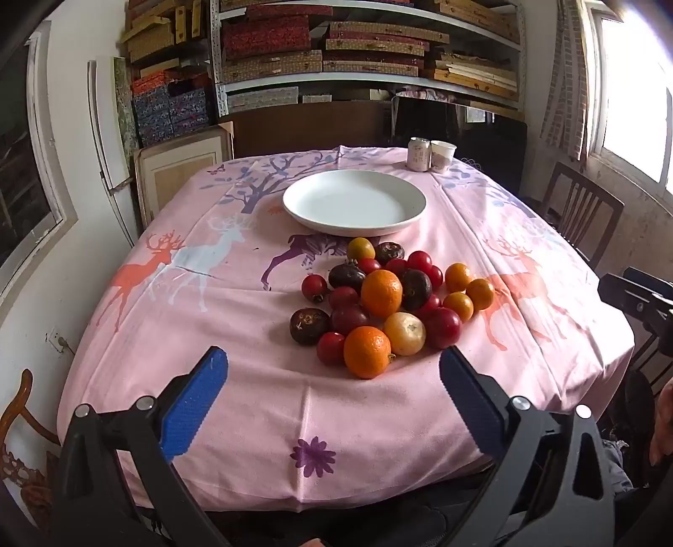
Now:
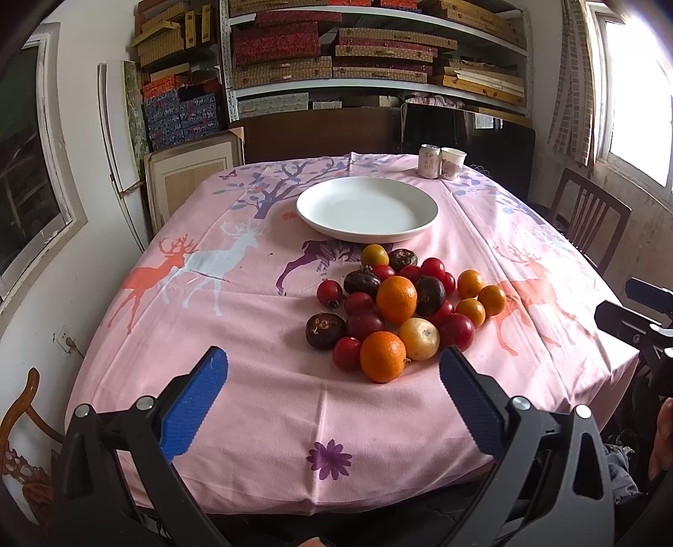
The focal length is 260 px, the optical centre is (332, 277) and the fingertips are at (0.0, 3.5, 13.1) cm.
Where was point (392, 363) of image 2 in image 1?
[376, 358]
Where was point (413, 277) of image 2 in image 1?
[399, 271]
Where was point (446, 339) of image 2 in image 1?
[432, 334]
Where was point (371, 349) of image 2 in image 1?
[354, 344]
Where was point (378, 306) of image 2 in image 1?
[363, 301]
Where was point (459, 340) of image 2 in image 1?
[445, 335]
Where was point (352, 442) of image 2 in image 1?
[336, 438]
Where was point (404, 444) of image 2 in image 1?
[389, 441]
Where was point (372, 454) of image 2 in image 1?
[356, 451]
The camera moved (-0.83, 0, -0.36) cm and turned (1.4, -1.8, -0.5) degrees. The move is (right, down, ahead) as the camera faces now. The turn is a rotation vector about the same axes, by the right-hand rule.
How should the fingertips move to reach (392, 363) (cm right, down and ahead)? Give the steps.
Same point in image 1: (376, 358)
Lens distortion: small
With the camera's turn undone = (376, 358) rotated by (-1.4, 1.8, 0.5) degrees = (384, 366)
Shift in x = 384 - 392 = -8 px, too small to triangulate
Depth by eye ≈ 20.2 cm
Right of the camera ≈ 4.9 cm
Down from the camera ≈ 7.1 cm
From the fingertips = (right, down, depth) - fingertips = (4.9, 7.1, 20.2) - (0.0, 3.5, 13.1) = (4.9, 3.6, 7.1) cm
Would closing now pinch that exact spot? no
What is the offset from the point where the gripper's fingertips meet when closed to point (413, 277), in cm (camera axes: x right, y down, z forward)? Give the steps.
Same point in image 1: (399, 271)
Lens distortion: small
With the camera's turn undone = (399, 271) rotated by (-1.4, 1.8, 0.5) degrees = (408, 278)
Shift in x = 408 - 413 = -5 px, too small to triangulate
Depth by eye ≈ 30.7 cm
Right of the camera ≈ 9.8 cm
Down from the camera ≈ 0.1 cm
From the fingertips = (right, down, depth) - fingertips = (9.8, 0.1, 30.7) - (0.0, 3.5, 13.1) = (9.8, -3.4, 17.6) cm
Would closing now pinch that exact spot? no
